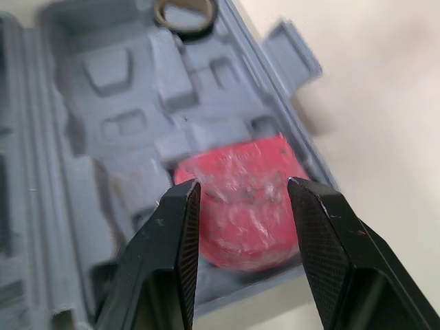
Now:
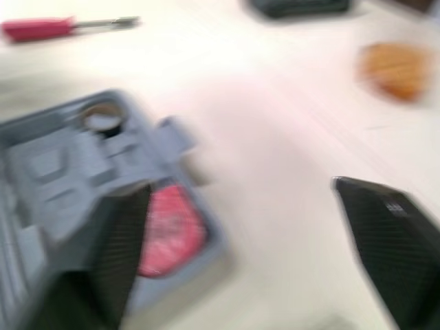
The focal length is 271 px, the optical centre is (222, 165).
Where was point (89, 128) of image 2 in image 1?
[163, 25]
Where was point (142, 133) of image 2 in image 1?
[235, 43]
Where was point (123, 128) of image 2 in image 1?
[210, 31]
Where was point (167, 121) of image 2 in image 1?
[281, 29]
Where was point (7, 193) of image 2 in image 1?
[59, 103]
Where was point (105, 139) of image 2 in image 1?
[184, 45]
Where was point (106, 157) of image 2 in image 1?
[185, 73]
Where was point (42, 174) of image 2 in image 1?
[102, 83]
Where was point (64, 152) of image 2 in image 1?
[130, 57]
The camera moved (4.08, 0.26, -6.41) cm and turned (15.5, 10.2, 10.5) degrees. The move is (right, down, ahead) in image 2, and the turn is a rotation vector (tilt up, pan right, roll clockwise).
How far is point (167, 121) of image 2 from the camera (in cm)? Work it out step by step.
In image 1: (281, 29)
Lens distortion: small
Without the rotation = (281, 29) rotated by (-15.5, -10.2, -10.5) degrees = (212, 109)
Shift in x = 212 − 167 = 45 px
Pixels from centre = 212 − 222 = -10 px
Depth = (focal length × move right − pixels from centre × move ahead) ÷ shift = (271 × 4.08 − (-10) × (-6.41)) ÷ 45 = (1105.68 − 64.1) ÷ 45 = 1041.58 ÷ 45 = 23.1 cm
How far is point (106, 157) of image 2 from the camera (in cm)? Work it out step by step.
In image 1: (185, 73)
Lens distortion: small
Without the rotation = (185, 73) rotated by (-15.5, -10.2, -10.5) degrees = (128, 160)
Shift in x = 128 − 106 = 22 px
Pixels from centre = 128 − 222 = -94 px
Depth = (focal length × move right − pixels from centre × move ahead) ÷ shift = (271 × 4.08 − (-94) × (-6.41)) ÷ 22 = (1105.68 − 602.54) ÷ 22 = 503.14 ÷ 22 = 22.9 cm
